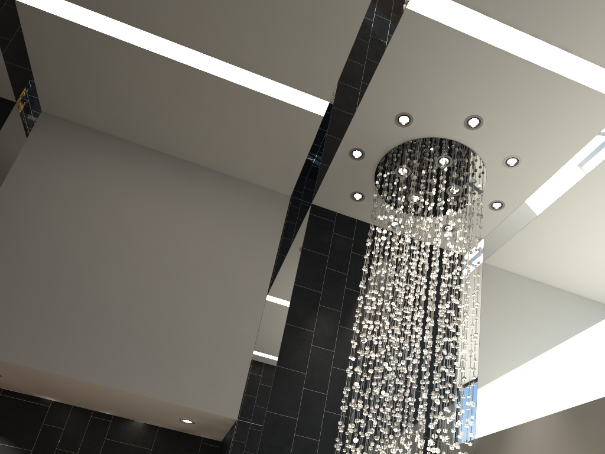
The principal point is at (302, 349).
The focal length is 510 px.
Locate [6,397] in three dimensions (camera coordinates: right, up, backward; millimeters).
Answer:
(-3600, -585, -6202)

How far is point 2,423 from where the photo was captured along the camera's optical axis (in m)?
6.09

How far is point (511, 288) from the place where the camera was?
7351mm

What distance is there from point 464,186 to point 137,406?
4.33 m

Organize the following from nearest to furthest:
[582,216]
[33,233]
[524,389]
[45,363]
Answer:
[45,363] < [33,233] < [582,216] < [524,389]

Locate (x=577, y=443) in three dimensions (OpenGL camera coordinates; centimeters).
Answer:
(253, -86, -469)

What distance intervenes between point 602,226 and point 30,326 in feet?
22.1

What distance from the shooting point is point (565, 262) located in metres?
7.05

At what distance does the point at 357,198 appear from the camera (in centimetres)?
666

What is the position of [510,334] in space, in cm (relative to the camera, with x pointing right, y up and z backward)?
(288, 20, -705)

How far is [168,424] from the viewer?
640 centimetres

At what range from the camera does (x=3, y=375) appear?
18.6 feet

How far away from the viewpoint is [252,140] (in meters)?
6.06

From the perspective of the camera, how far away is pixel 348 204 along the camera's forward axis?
6766 millimetres

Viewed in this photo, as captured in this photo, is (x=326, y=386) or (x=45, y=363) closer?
(x=45, y=363)

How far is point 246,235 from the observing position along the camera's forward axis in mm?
6429

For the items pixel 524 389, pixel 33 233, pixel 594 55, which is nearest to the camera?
pixel 594 55

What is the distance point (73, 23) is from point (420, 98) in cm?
356

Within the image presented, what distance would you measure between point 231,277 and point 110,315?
146 cm

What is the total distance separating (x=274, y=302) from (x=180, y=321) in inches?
45.3

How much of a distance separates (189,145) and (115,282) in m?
2.00

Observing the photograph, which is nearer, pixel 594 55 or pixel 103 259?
pixel 594 55

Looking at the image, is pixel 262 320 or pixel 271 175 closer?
pixel 262 320
